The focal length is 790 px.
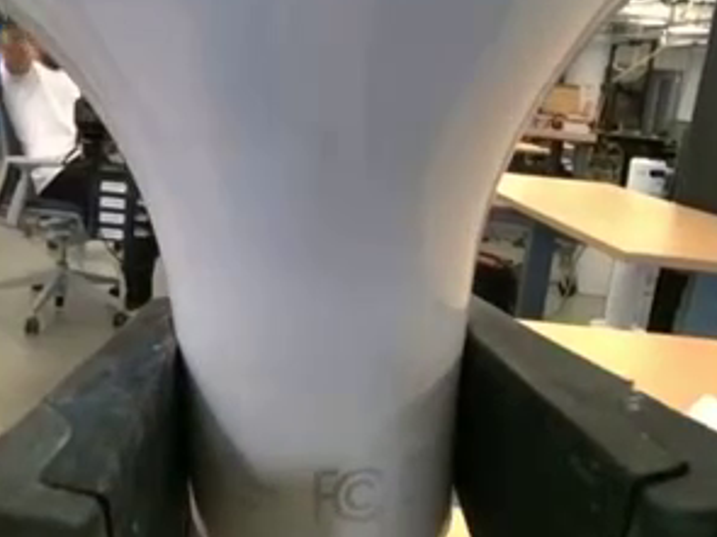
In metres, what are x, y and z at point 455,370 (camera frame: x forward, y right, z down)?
(0.091, 0.010, 0.011)

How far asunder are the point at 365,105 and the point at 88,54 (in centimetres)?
2.6

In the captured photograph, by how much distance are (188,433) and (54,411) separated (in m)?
0.026

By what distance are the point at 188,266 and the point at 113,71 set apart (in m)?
0.022

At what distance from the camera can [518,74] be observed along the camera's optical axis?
0.072 metres

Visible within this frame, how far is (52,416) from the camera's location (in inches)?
2.65

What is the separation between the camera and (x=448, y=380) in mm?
90

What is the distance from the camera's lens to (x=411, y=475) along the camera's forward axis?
9.1 centimetres

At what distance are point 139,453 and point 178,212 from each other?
0.078ft

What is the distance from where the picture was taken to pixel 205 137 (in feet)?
0.229

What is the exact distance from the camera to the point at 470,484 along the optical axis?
9.4cm

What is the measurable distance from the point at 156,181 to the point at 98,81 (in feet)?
0.038

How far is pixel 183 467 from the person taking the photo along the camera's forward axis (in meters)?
0.090

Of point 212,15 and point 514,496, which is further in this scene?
point 514,496

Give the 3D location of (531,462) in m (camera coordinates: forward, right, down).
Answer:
(0.080, 0.016, 0.018)

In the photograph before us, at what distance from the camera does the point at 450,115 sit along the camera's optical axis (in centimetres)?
7.1

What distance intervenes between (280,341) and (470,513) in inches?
1.28

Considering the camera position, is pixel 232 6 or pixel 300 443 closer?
pixel 232 6

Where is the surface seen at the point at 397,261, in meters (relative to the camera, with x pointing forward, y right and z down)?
(0.078, 0.003, -0.001)

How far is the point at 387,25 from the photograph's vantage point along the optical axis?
63mm

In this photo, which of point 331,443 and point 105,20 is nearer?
point 105,20
